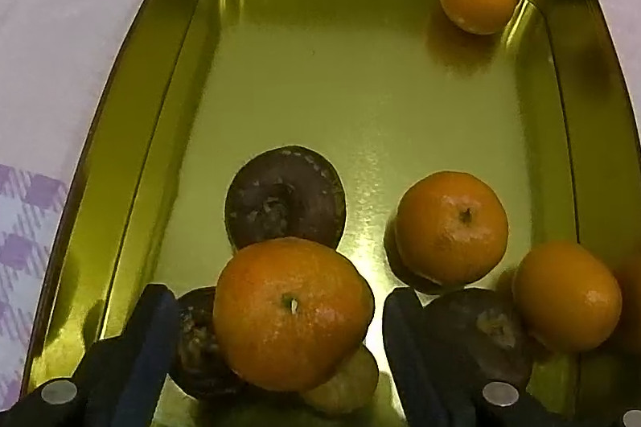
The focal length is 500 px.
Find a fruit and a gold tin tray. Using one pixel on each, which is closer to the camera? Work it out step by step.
Fruit: at (290, 307), depth ≈ 11.2 cm
Gold tin tray: at (290, 17), depth ≈ 21.7 cm
Depths: 11.2 < 21.7
Answer: fruit
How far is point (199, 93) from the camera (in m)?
0.20
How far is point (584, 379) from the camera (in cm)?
14.0
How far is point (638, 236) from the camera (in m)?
0.12
